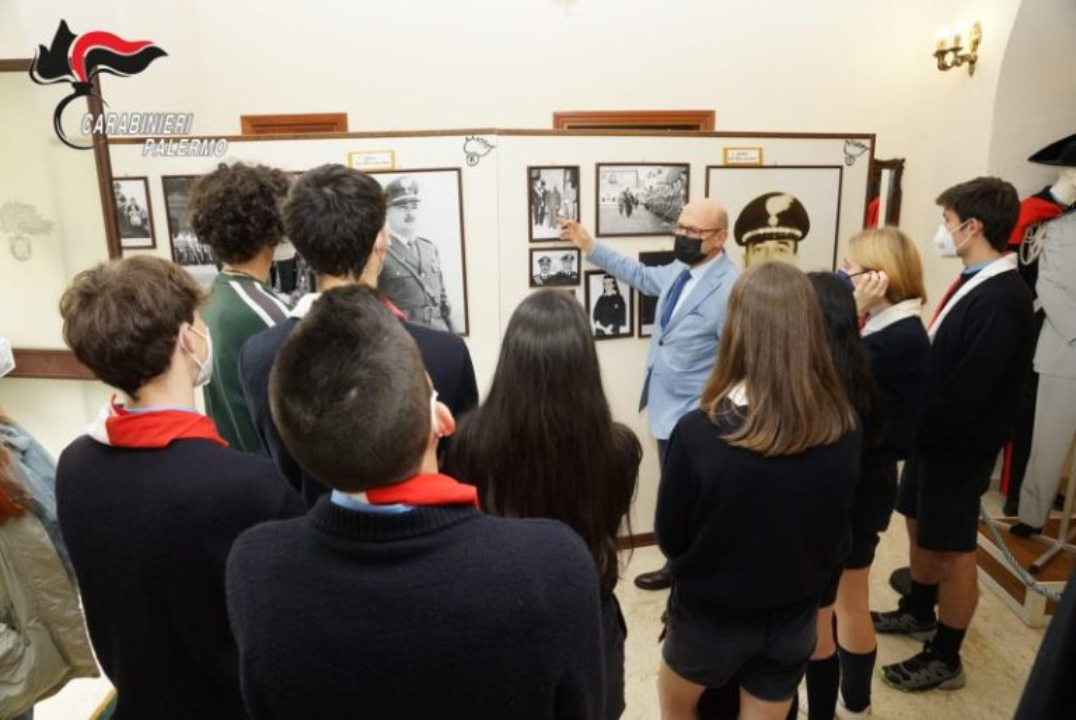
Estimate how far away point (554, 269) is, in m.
3.295
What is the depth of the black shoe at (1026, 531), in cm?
402.0
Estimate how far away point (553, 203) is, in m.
3.227
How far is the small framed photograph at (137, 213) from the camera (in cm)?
312.3
